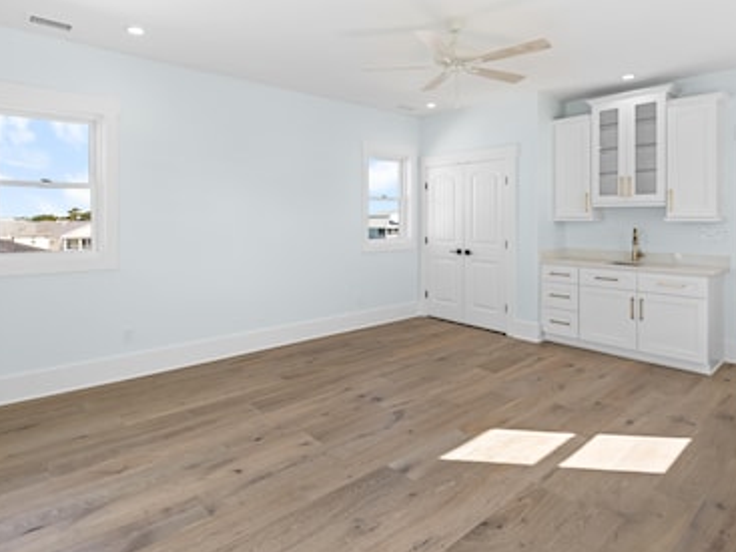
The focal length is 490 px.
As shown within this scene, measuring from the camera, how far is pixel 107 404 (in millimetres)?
3482

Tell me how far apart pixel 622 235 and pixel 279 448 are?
418 cm

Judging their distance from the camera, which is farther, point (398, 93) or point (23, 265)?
point (398, 93)

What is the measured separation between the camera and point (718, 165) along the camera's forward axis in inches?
174

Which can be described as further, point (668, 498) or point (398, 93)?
point (398, 93)

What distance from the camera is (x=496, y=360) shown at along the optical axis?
15.3 ft

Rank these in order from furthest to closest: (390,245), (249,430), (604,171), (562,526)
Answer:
(390,245)
(604,171)
(249,430)
(562,526)

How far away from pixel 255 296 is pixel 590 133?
12.3 feet

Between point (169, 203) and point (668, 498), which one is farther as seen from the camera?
point (169, 203)

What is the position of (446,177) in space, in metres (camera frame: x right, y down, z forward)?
(0.96, -1.26, 6.14)

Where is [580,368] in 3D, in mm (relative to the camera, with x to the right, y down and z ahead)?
(1819, 767, 4462)

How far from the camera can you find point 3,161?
336 centimetres

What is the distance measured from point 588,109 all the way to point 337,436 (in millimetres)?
4473

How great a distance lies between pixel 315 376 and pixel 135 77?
2.87 m

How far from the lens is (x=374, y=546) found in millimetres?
2110

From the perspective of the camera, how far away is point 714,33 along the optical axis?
3459 millimetres

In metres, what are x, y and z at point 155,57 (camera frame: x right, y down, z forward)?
(-1.76, -1.81, 3.84)

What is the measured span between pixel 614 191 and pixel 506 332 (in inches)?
72.4

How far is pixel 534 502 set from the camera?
2444mm

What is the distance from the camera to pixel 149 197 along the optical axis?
4012 mm

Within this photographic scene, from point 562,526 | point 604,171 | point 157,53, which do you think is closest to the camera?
point 562,526

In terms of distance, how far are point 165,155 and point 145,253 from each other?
33.6 inches

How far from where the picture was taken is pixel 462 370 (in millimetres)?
4364
